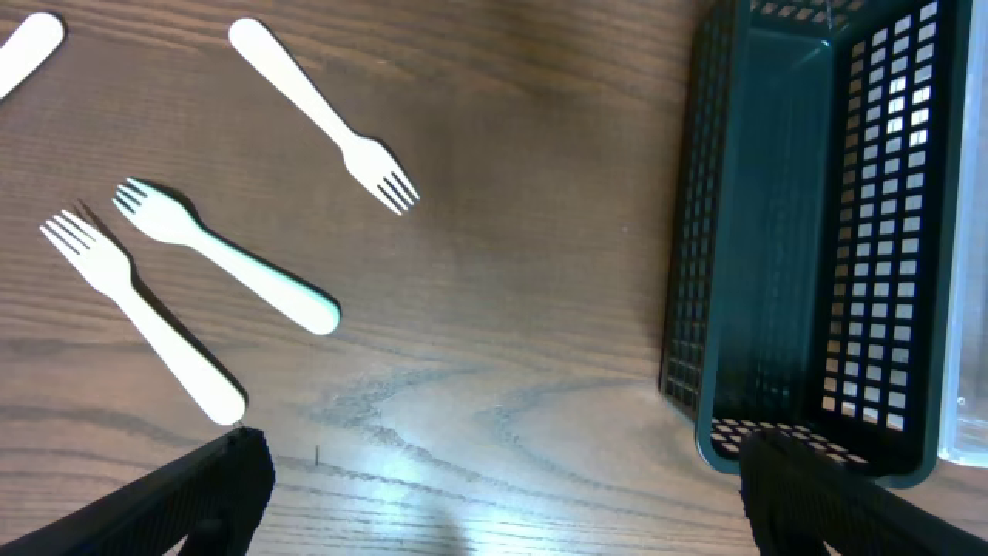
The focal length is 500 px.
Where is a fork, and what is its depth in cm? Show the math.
Location: (90, 252)
Opposite edges: (58, 215), (240, 416)
Span in pixels = √((240 - 58)² + (416 - 215)²) = 271 px
True span ≈ 16.7 cm
Depth = focal length · true span / span in pixels = 500 · 16.7 / 271 = 30.8 cm
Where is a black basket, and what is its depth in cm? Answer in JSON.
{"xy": [818, 206], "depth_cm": 34.3}
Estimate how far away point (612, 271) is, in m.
0.333
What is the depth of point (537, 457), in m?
0.325
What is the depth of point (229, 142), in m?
0.316
